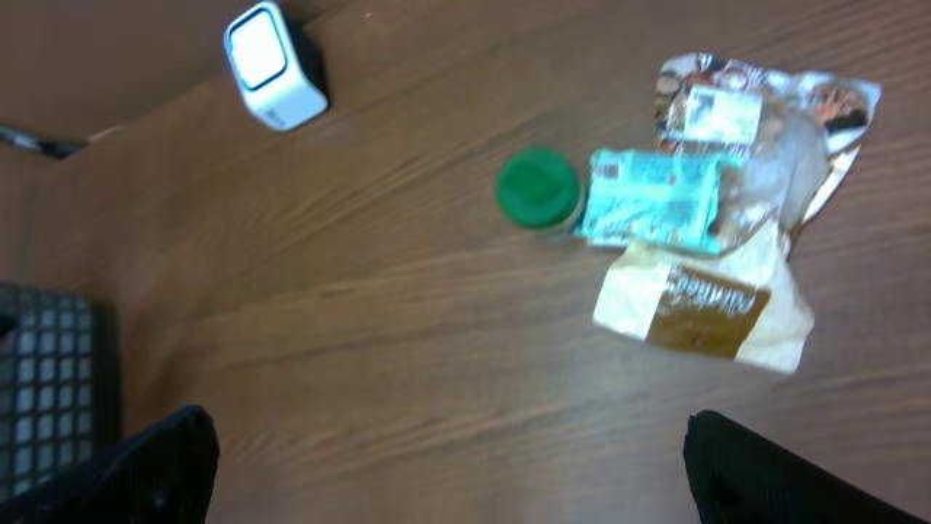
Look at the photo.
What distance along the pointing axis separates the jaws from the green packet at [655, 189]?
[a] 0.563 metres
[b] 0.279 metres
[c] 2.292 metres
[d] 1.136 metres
b

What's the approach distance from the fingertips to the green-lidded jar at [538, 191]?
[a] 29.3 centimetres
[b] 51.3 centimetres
a

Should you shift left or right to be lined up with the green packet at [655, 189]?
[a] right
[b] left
a

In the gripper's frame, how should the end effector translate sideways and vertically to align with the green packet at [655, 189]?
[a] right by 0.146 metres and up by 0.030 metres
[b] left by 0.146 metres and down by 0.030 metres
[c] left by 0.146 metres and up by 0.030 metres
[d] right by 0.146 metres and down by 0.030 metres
d

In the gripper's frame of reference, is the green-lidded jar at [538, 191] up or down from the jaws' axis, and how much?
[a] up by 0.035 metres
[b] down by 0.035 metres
b

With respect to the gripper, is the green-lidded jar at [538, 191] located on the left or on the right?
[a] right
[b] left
a

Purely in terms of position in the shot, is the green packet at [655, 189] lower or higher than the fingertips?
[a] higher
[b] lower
a

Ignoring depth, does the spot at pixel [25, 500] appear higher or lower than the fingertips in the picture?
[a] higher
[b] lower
b

